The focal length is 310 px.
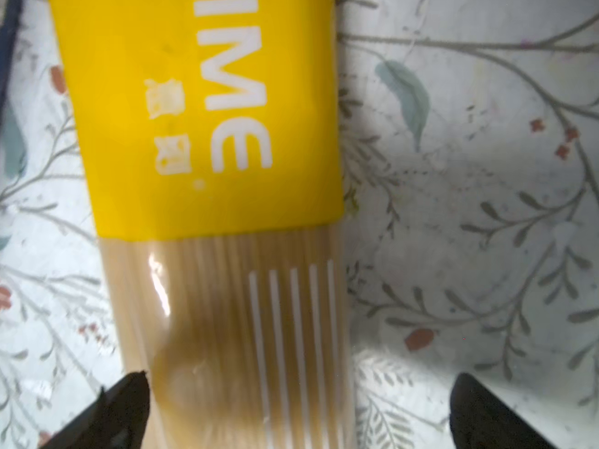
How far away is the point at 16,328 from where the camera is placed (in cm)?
13.9

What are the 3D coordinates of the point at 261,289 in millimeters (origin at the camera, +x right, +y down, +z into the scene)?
(-11, 17, 86)

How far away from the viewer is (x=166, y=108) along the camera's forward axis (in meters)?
0.08

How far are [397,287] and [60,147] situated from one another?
5.31 inches

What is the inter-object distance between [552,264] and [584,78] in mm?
53

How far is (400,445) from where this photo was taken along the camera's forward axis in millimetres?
121

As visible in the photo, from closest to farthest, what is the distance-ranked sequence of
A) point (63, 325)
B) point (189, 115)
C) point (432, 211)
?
point (189, 115), point (432, 211), point (63, 325)

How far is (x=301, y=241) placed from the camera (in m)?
0.09

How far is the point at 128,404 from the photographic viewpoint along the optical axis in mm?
85

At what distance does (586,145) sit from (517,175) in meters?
0.02

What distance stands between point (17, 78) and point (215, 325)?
0.12 meters

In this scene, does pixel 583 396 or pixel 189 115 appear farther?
pixel 583 396

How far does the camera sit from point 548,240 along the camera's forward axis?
9.8 centimetres

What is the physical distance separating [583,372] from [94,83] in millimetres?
171

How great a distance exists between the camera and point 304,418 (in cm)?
9.7

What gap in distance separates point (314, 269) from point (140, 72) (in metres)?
0.07

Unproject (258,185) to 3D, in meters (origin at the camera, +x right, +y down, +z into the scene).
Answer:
(-0.011, -0.010, 0.081)

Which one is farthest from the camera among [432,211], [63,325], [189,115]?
[63,325]

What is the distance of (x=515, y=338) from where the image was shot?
4.18 inches

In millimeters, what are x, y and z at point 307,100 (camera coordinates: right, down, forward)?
(2, -30, 79)

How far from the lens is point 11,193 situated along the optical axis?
125 millimetres

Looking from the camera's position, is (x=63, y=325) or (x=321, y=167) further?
(x=63, y=325)
